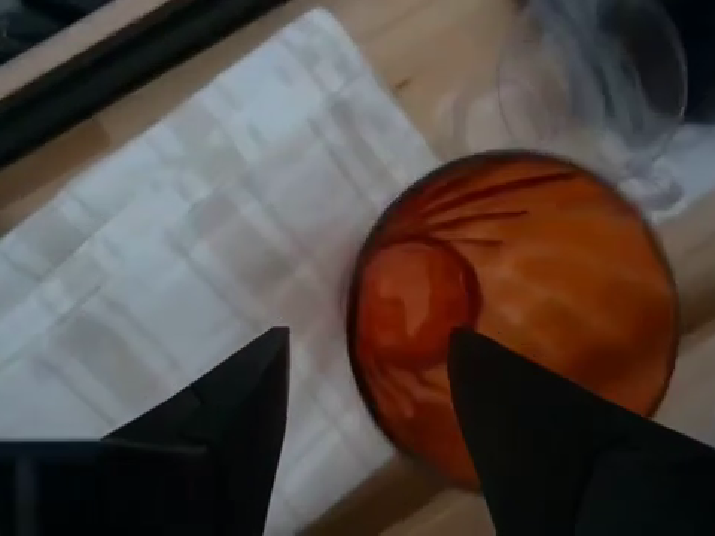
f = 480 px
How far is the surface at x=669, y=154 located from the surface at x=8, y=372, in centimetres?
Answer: ~33.4 centimetres
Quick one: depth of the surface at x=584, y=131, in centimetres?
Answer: ~26.3 centimetres
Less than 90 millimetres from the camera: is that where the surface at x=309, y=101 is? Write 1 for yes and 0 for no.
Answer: 0
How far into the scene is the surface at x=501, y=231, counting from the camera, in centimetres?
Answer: ~12.4 centimetres
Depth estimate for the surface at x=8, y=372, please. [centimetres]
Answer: ~19.5 centimetres
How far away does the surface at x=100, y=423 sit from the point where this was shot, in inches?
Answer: ~8.1 inches
